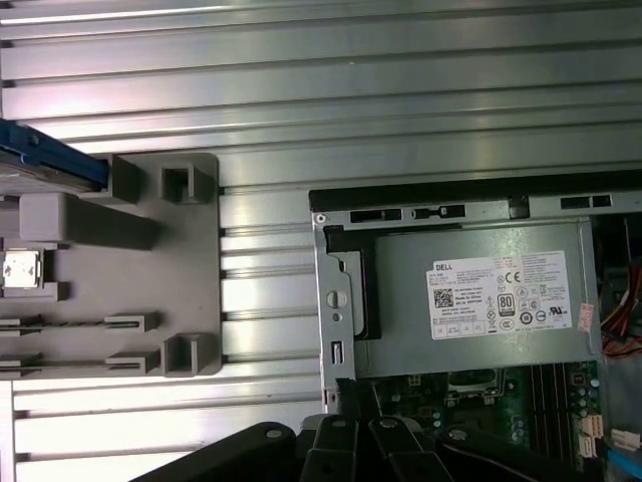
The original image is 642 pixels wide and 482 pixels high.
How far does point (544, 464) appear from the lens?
0.303 ft

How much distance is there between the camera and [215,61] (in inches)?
15.08

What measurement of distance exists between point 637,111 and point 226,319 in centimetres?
44.1

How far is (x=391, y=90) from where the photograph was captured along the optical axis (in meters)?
0.381

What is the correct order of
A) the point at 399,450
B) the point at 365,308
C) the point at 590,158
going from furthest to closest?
1. the point at 590,158
2. the point at 365,308
3. the point at 399,450

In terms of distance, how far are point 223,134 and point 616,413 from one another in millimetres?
455

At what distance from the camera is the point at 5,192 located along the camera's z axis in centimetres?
32.8

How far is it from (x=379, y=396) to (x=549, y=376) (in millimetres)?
152

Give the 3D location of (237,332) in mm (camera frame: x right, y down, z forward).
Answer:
(-79, 82, 374)

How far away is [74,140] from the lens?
0.382 metres

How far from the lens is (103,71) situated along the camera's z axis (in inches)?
15.10

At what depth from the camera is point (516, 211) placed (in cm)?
20.9

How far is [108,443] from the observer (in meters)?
0.371

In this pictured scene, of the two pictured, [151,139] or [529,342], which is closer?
[529,342]

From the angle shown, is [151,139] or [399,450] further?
[151,139]

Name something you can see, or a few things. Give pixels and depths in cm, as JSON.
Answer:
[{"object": "grey plastic fixture", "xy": [191, 290], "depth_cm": 37.0}, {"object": "disk", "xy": [50, 159], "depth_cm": 26.8}, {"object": "grey power supply", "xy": [471, 301], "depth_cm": 21.6}]

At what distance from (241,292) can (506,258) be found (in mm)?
240

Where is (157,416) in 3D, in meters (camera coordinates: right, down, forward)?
(-0.154, 0.161, 0.372)
